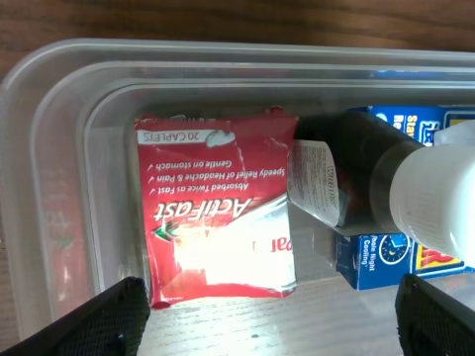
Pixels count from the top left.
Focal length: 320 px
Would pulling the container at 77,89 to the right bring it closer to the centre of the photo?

yes

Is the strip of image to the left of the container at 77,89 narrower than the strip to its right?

yes

